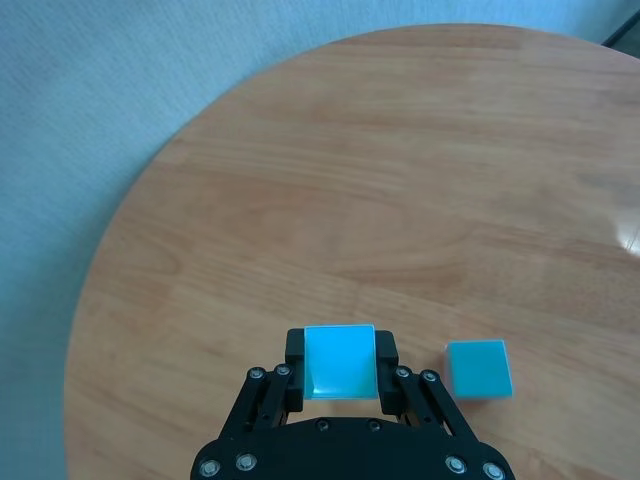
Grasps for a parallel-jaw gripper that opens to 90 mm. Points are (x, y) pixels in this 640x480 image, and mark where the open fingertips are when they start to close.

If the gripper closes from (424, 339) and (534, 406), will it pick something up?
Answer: Yes

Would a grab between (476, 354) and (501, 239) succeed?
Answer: No

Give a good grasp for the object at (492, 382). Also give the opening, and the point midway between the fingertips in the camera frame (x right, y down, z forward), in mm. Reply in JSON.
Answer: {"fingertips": [[430, 377], [520, 374]], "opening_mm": 52, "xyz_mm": [98, 81, 240]}

